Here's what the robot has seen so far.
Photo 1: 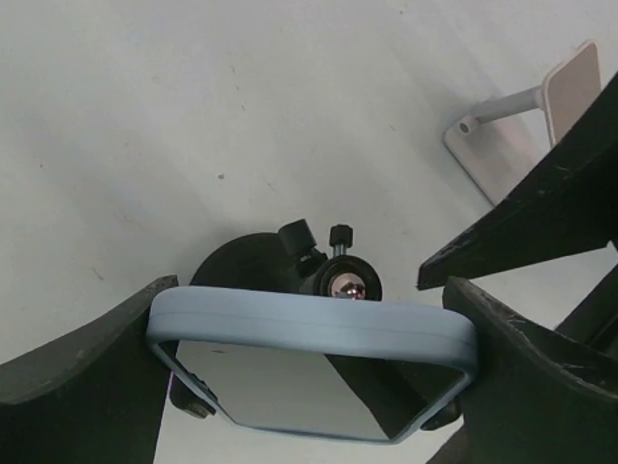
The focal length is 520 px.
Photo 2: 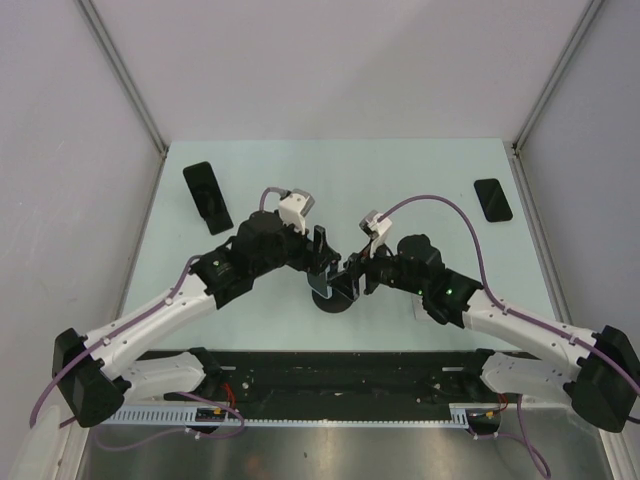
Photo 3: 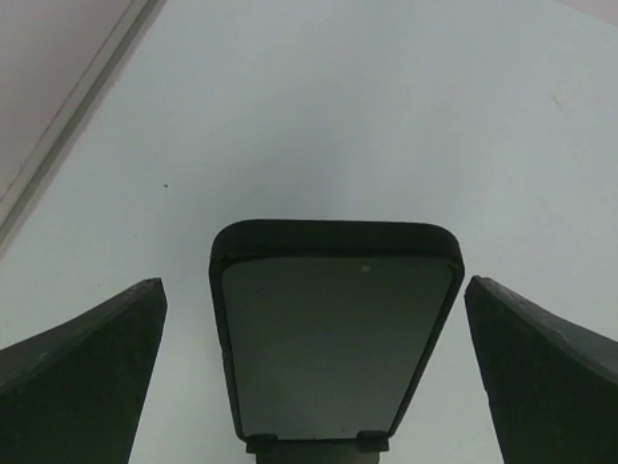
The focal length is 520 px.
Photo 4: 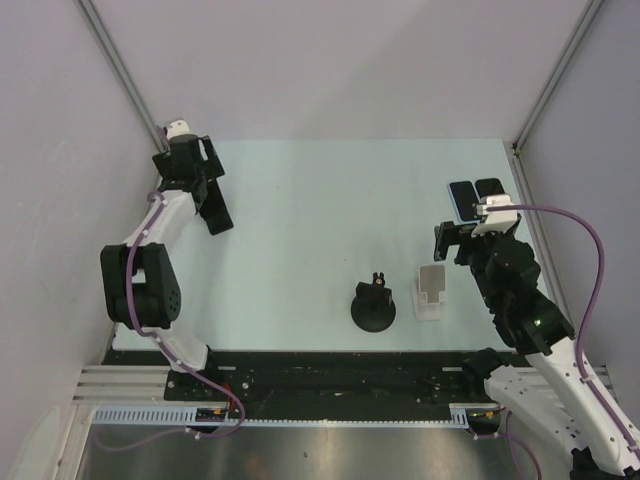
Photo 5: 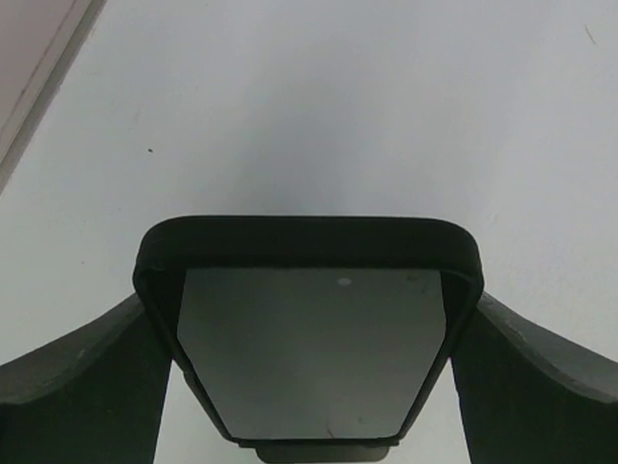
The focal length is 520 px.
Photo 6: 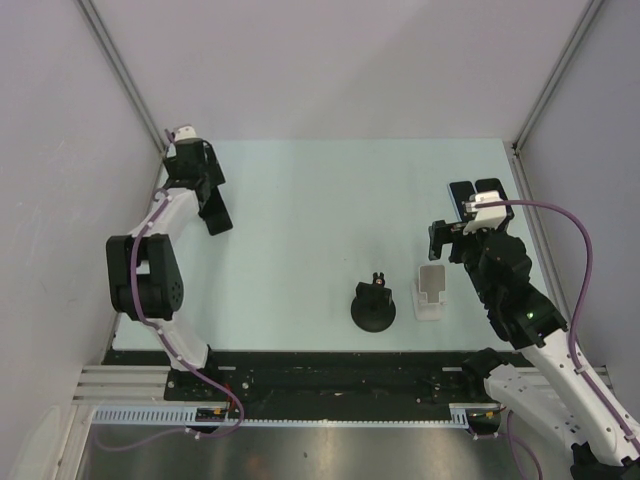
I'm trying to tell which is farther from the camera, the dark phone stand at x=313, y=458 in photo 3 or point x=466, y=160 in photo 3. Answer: point x=466, y=160 in photo 3
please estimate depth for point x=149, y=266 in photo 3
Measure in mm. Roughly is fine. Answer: 322 mm
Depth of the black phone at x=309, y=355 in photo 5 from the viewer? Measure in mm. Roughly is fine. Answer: 140 mm
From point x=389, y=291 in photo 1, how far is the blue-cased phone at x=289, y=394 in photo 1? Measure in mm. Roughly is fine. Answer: 246 mm
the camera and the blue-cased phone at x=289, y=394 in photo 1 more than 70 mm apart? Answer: yep
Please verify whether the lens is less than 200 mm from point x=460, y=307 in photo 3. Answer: nope
